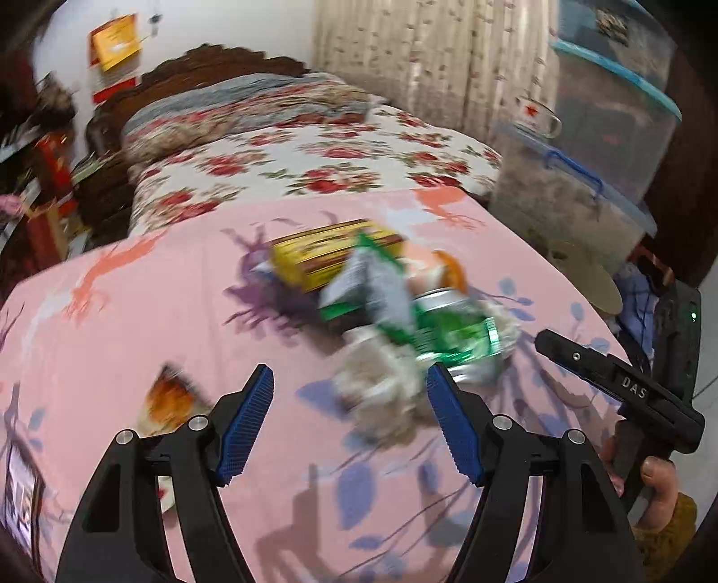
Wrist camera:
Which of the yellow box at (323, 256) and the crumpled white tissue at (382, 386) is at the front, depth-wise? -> The crumpled white tissue
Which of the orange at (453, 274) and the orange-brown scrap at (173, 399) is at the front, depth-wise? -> The orange-brown scrap
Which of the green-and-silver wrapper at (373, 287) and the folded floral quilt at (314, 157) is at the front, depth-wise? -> The green-and-silver wrapper
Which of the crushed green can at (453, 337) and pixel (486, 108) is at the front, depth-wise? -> The crushed green can at (453, 337)
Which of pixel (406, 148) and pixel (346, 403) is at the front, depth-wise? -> Pixel (346, 403)
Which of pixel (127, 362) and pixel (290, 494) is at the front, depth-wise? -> Pixel (290, 494)
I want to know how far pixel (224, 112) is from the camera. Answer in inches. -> 43.8 inches
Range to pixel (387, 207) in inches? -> 18.5 inches
